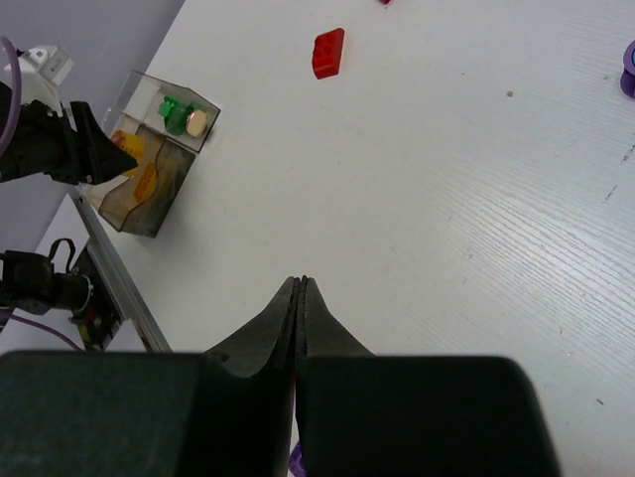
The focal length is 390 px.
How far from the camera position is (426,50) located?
42.5 cm

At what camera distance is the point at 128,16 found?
0.772 meters

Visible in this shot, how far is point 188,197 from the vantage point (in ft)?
2.011

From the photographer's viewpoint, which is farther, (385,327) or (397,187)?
(397,187)

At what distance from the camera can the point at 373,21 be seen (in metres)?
0.478

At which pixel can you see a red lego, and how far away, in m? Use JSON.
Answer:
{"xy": [328, 52], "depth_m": 0.485}

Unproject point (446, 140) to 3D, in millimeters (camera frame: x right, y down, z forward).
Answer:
(129, -103, 386)

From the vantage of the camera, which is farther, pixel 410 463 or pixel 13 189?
pixel 13 189

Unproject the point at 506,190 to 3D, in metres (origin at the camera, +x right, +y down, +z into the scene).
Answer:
(0.167, -0.048, 0.343)

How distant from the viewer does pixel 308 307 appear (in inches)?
4.39

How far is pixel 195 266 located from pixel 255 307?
137 mm

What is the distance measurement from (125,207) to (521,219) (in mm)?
541

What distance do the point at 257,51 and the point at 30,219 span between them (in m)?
0.658

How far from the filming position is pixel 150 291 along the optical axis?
610 mm

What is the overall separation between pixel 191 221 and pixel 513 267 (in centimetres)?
44.8

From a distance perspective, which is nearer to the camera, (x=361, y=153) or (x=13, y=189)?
(x=361, y=153)

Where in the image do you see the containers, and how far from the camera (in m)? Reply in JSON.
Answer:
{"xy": [159, 149], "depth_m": 0.592}

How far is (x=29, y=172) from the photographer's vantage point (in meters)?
0.427

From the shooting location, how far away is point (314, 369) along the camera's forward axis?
33mm
